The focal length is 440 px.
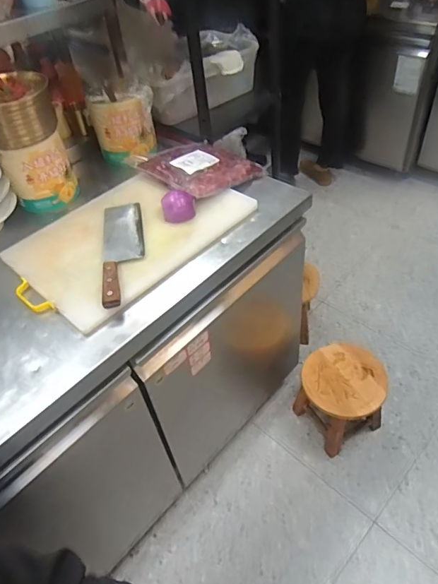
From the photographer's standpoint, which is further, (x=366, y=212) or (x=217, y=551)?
(x=366, y=212)

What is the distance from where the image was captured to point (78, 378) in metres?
0.726

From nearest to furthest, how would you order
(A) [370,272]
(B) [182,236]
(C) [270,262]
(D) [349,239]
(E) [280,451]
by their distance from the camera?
(B) [182,236] < (C) [270,262] < (E) [280,451] < (A) [370,272] < (D) [349,239]

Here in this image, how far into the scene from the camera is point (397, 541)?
1.226 metres

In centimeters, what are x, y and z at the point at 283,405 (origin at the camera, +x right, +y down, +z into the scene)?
(22.3, 39.2, 152.8)

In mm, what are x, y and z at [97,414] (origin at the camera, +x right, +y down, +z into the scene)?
(-220, 222, 805)

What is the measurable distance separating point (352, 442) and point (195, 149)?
3.375ft

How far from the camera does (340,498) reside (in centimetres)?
131.0

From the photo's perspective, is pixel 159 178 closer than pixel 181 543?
Yes

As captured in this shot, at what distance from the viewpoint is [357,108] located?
91.51 inches

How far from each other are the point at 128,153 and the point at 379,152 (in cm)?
164.8

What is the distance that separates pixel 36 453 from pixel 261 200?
26.83 inches

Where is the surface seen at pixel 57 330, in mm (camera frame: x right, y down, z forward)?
(-291, 69, 797)

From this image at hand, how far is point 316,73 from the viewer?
6.520 ft

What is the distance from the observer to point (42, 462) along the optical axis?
750mm

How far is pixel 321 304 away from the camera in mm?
1856

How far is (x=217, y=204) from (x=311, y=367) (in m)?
0.635

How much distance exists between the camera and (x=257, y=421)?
150.9 centimetres

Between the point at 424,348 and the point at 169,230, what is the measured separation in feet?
3.871

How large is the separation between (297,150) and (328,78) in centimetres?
36.3

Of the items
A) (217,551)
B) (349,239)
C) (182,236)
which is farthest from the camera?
(349,239)

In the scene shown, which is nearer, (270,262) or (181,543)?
(270,262)

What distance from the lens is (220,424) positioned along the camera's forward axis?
52.34 inches
